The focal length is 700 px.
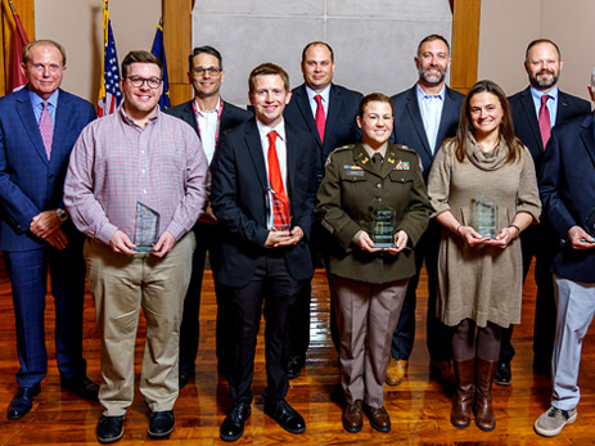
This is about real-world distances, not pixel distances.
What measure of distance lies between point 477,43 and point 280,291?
4246 mm

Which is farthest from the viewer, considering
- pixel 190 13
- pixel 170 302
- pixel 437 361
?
pixel 190 13

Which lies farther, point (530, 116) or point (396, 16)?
point (396, 16)

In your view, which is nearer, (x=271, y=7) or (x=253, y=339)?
(x=253, y=339)

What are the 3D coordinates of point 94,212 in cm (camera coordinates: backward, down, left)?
(-275, -4, 79)

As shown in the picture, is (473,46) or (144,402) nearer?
(144,402)

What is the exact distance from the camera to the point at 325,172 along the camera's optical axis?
2.91 meters

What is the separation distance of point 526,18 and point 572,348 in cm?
440

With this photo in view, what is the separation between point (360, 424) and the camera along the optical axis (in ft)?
9.94

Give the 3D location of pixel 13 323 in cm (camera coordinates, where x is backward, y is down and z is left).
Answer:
(-452, 64, 181)

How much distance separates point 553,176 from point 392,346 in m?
1.20

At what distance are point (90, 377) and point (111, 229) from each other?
122cm

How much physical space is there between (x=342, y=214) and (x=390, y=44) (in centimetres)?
374

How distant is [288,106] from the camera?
3547mm

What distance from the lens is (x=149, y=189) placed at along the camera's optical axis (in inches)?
110

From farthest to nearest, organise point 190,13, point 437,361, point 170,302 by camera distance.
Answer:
point 190,13 → point 437,361 → point 170,302

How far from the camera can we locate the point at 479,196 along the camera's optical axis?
291 cm

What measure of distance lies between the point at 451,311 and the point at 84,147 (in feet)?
5.46

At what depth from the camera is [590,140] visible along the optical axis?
2.86 m

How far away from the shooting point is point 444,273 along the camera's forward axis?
304cm

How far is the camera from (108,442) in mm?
2941

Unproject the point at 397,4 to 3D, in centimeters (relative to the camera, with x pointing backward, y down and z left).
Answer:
(-622, -196, -90)

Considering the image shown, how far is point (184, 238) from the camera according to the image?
2946mm
